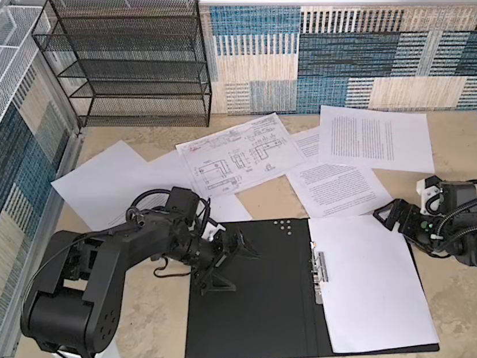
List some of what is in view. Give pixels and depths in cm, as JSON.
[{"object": "black wire mesh shelf", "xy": [120, 61], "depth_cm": 112.8}]
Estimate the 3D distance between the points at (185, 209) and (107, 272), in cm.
31.5
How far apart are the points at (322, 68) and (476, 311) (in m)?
0.675
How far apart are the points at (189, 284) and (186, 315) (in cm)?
6.4
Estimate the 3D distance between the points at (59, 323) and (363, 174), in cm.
79.7
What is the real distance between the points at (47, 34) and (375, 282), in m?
0.881
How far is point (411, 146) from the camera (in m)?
1.158
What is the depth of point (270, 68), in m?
1.157
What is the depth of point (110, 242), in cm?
52.2
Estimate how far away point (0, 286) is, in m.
0.923
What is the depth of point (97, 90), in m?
1.162
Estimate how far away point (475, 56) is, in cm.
113.5
